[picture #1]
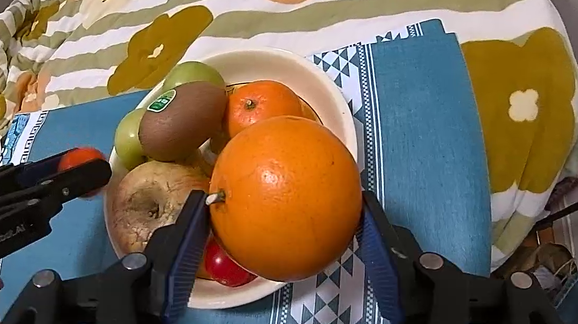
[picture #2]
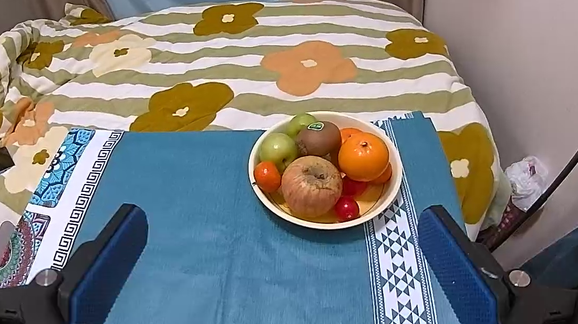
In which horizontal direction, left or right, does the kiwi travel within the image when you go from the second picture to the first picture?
left
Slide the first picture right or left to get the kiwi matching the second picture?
right
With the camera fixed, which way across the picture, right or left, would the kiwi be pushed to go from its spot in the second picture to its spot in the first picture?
left
